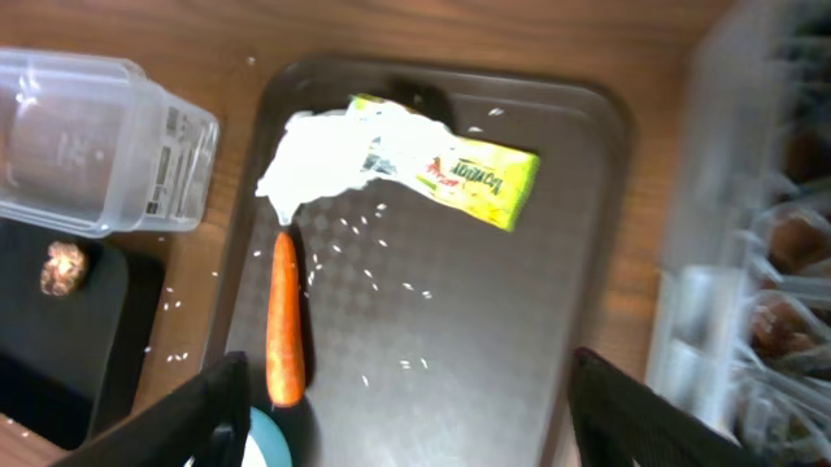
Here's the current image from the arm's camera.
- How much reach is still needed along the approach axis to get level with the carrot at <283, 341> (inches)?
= 7.6
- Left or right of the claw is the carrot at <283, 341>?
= left
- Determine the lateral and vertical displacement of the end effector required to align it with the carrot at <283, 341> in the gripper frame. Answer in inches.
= left: 4.0, down: 5.7
